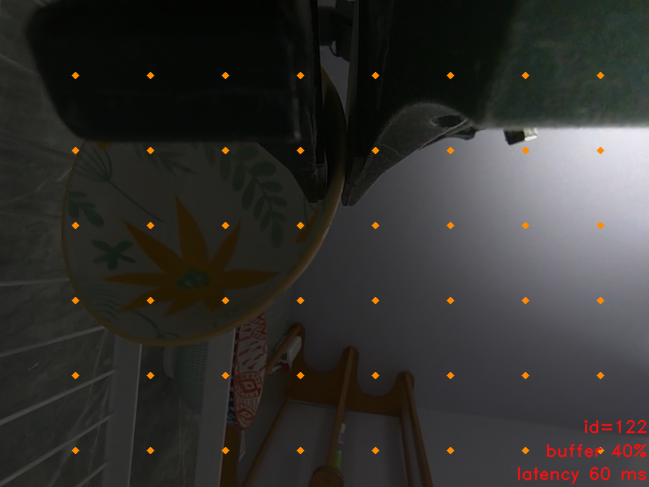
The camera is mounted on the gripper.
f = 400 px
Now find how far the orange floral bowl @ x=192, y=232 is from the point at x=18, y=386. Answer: About 14.2 centimetres
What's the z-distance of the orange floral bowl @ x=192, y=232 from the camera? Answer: About 16.3 centimetres
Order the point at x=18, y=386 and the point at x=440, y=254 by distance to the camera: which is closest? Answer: The point at x=18, y=386
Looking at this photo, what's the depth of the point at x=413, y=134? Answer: About 8.1 centimetres
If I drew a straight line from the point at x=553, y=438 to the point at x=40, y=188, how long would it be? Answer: About 102.9 centimetres
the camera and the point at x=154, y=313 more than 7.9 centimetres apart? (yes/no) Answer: Yes
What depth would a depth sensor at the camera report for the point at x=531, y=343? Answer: About 92.1 centimetres
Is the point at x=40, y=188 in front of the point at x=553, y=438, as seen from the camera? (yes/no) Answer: Yes
